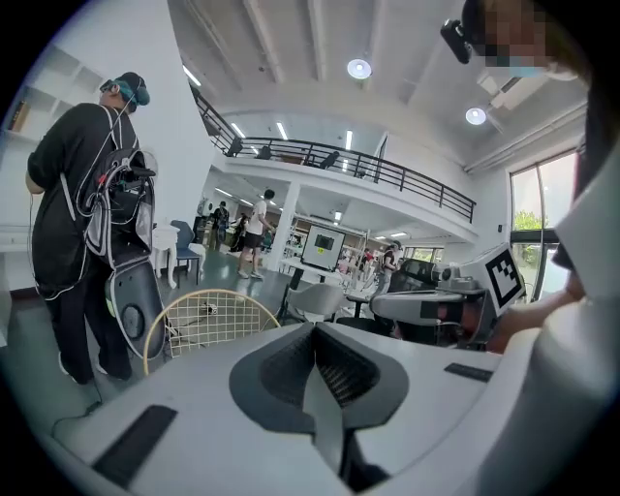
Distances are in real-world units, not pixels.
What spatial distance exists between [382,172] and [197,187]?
3897 mm

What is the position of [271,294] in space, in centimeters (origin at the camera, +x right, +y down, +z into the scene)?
(-65.5, 74.4, 226.5)

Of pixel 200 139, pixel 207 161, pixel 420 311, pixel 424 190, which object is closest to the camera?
pixel 420 311

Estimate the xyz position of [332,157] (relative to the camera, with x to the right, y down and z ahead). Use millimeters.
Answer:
(554, -2476, 3536)

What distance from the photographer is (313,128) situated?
477.8 centimetres

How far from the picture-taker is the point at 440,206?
2.929 meters

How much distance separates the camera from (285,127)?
4.976m

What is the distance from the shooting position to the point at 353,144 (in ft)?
16.401

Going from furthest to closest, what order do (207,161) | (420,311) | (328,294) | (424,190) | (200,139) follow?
(424,190) > (207,161) > (200,139) > (328,294) > (420,311)

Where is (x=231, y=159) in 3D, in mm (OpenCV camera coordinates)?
(-2345, -2605, 3519)

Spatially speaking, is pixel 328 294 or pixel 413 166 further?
pixel 413 166

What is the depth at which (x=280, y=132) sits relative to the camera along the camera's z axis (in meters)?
5.268

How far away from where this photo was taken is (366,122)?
11.826ft

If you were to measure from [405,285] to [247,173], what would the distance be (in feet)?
13.927

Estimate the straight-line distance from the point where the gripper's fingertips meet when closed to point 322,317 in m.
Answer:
1.182

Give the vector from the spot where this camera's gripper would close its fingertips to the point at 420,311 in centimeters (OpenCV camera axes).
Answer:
(10.8, 1.3, 1.7)

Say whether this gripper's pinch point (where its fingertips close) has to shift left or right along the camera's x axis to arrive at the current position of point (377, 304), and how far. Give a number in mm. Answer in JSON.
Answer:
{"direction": "right", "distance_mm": 68}

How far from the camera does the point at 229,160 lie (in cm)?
352.8

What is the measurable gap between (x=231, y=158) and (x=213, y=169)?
60.9 centimetres

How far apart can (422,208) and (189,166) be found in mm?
4551

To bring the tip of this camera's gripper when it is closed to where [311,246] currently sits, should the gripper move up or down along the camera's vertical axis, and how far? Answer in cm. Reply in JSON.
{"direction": "up", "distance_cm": 8.3}

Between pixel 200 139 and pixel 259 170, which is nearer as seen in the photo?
pixel 200 139

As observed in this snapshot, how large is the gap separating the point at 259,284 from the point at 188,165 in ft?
7.231

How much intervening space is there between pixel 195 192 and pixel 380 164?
13.466 feet

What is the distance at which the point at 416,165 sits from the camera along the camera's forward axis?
3.142m

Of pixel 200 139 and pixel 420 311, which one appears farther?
pixel 200 139

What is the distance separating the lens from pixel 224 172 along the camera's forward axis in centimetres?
369.6
